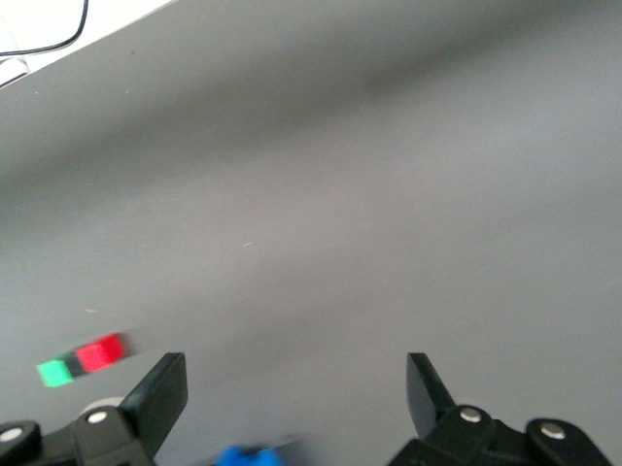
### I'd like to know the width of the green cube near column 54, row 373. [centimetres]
4.0 centimetres

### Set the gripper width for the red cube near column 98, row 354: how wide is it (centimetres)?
3.8 centimetres

